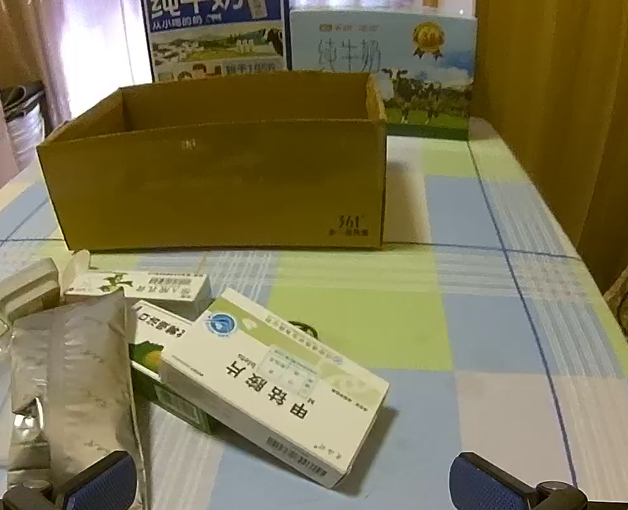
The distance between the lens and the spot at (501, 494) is 0.093 m.
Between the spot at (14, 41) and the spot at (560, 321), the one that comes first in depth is the spot at (560, 321).
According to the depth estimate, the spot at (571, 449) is 0.259 m from the camera.
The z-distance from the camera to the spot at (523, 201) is 0.557 m.
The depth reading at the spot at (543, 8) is 0.711 m.
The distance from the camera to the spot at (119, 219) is 0.452 m.
